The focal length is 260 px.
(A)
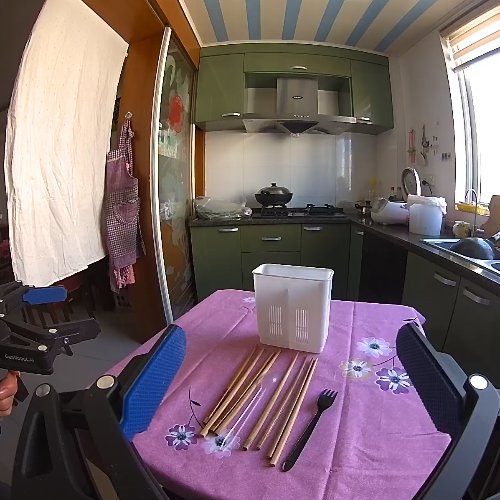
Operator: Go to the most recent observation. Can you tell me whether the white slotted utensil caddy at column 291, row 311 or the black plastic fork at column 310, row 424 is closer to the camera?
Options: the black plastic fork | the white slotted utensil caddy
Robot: the black plastic fork
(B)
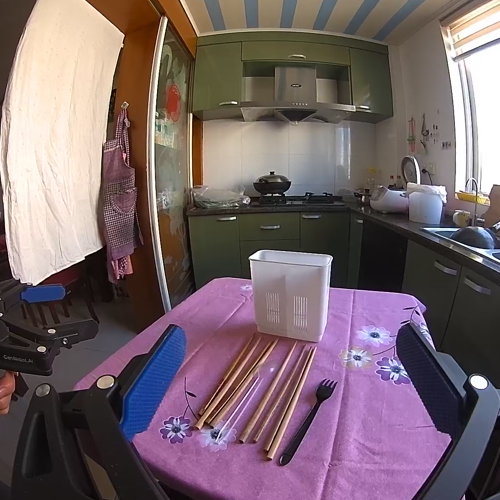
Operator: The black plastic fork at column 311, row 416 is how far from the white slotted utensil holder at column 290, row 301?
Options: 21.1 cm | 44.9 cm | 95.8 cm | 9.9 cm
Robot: 21.1 cm
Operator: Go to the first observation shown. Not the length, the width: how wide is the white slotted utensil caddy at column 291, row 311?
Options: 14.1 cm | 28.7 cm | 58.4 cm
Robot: 14.1 cm
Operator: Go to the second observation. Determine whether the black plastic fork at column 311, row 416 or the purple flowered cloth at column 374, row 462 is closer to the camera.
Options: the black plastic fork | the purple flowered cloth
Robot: the purple flowered cloth
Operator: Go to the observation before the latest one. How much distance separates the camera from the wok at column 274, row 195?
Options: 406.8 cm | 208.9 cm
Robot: 208.9 cm
